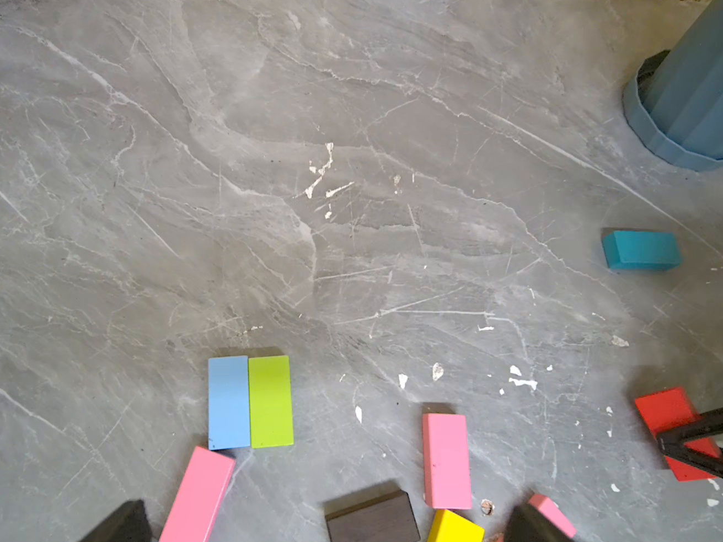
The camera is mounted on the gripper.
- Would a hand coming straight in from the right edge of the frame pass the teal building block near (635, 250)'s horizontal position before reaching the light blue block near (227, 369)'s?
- yes
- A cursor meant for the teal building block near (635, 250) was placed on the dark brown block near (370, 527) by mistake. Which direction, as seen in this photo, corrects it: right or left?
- right
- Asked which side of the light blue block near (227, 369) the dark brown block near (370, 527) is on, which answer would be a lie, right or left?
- left
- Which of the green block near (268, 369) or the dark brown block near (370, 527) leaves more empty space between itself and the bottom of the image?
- the green block
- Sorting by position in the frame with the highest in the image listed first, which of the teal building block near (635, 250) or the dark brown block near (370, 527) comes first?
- the teal building block
